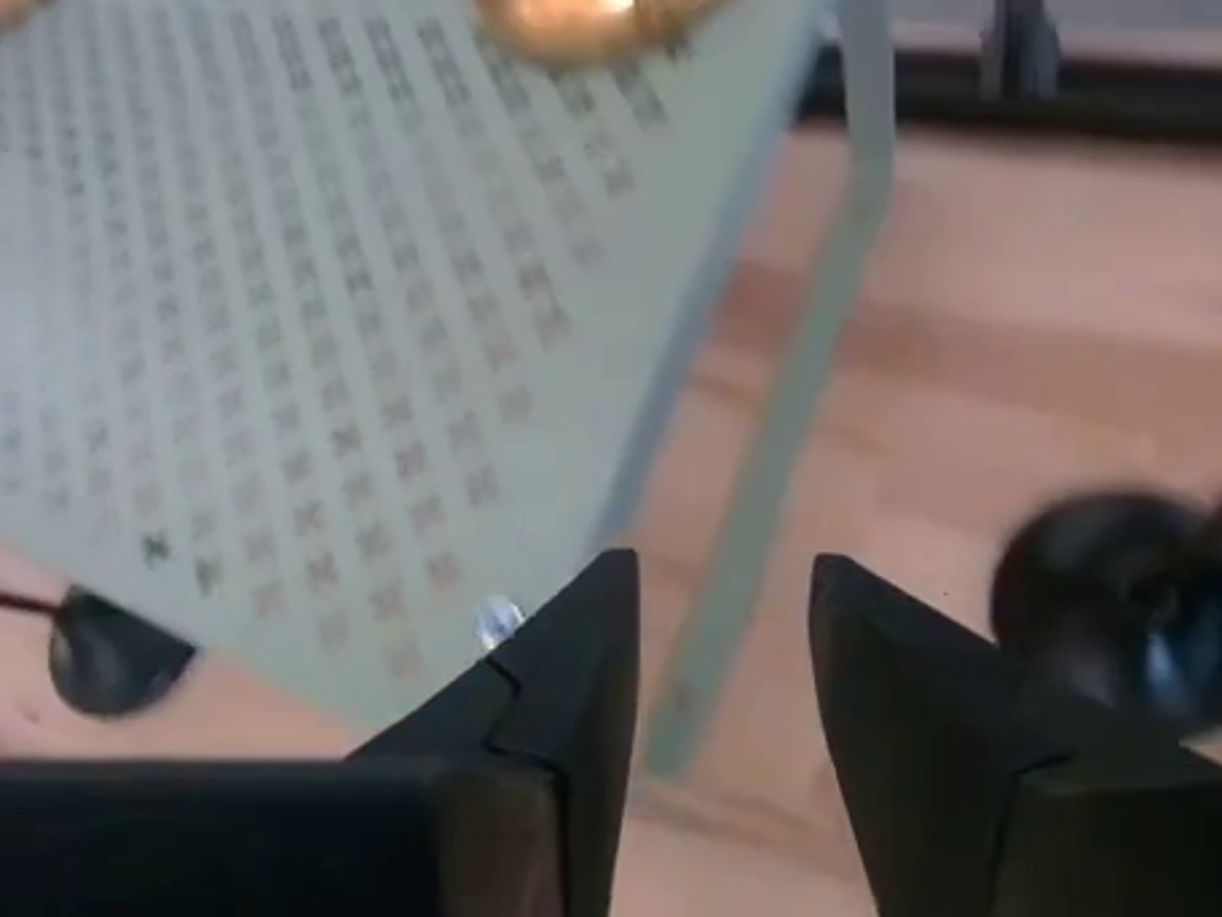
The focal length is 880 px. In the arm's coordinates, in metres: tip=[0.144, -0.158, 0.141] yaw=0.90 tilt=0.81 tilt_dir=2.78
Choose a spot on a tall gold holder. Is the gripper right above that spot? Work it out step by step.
Tall gold holder: at (574, 6)
Going straight down, the gripper lands at: (759, 618)
Error right in the image ≈ -0.029 m
Error up in the image ≈ 0.121 m
Image right, in the arm's axes = (cos(yaw), sin(yaw)) = (cos(0.90), sin(0.90)) = (0.622, 0.783)
Image up, in the arm's axes = (-sin(yaw), cos(yaw)) = (-0.783, 0.622)
Move = error right · image right + error up · image up = -0.029 · (0.622, 0.783) + 0.121 · (-0.783, 0.622) = (-0.113, 0.053) m
New position = tip + move = (0.144, -0.158) + (-0.113, 0.053) = (0.031, -0.105) m
Length of the move = √((-0.113)² + 0.053²) = 0.125 m
Lined up (within 0.02 m)? 0.125 ≥ 0.02, so no
